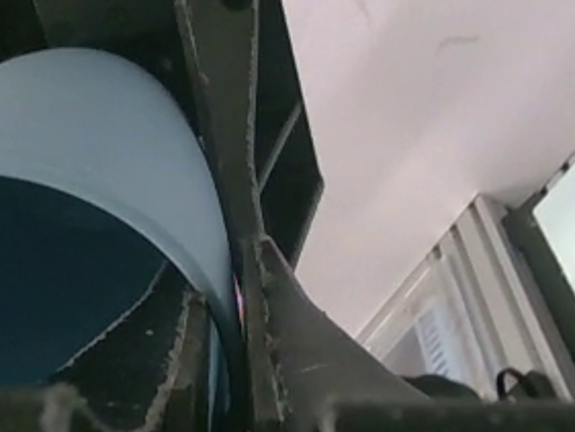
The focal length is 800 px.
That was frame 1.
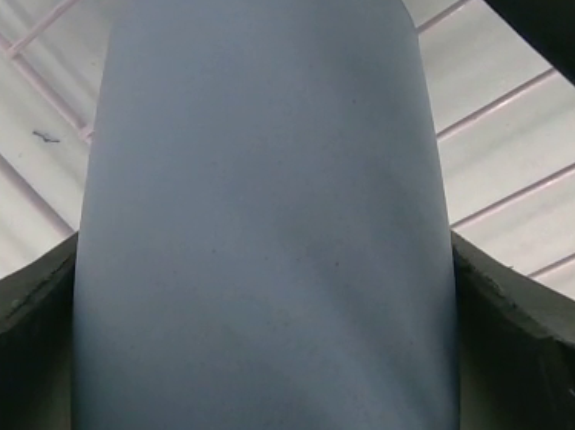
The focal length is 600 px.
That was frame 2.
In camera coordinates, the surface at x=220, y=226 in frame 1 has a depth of 13.9 centimeters.
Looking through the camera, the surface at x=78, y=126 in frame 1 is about 12.6 centimeters away.
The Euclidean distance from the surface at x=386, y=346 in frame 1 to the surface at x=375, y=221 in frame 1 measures 13.1 centimeters.
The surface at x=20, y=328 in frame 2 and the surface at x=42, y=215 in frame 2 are 14.4 centimeters apart.
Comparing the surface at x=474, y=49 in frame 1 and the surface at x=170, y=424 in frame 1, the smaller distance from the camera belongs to the surface at x=170, y=424 in frame 1.
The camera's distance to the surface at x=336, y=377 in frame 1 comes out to 8.4 centimeters.
